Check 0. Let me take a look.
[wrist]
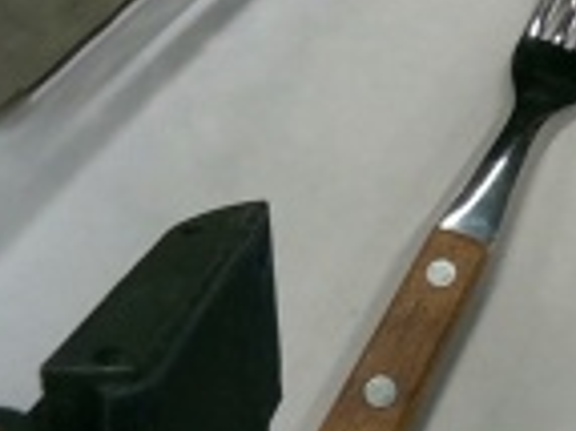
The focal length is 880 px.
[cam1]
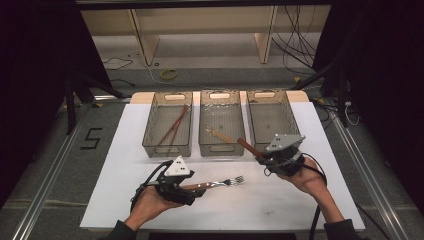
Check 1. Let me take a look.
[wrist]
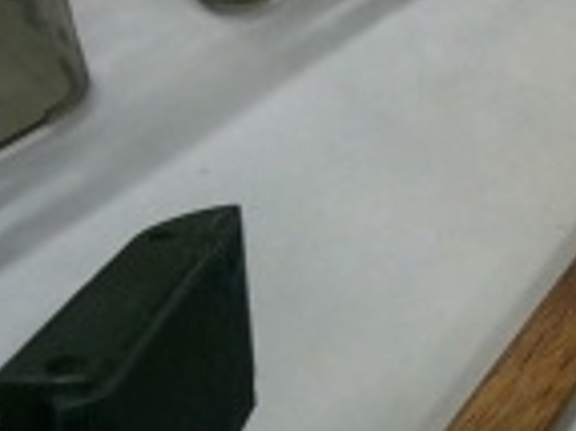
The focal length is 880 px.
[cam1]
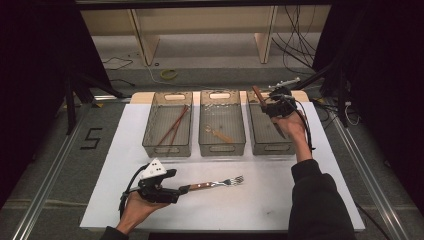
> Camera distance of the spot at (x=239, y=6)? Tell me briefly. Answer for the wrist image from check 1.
Roughly 0.227 meters.
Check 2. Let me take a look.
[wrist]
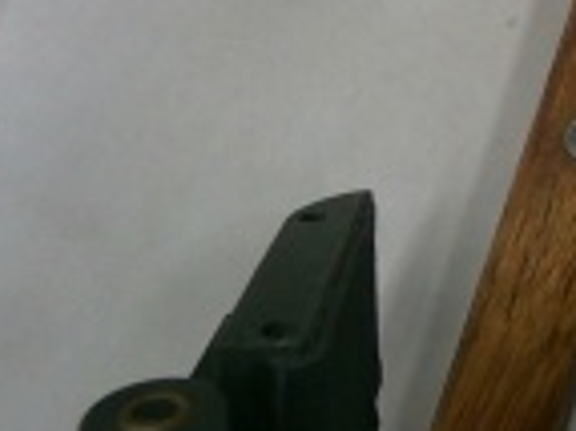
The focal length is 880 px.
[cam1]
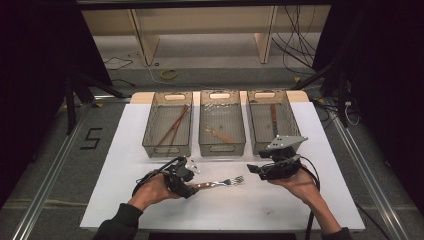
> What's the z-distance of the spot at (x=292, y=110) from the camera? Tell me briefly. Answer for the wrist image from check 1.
0.207 meters or so.
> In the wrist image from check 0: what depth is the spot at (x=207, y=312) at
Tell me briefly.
0.082 meters from the camera.
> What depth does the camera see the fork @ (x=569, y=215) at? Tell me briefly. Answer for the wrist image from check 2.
Maybe 0.108 meters.
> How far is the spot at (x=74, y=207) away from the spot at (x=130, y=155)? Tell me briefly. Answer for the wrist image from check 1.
0.017 meters or so.
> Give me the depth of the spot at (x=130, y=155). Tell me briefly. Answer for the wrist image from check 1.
Roughly 0.201 meters.
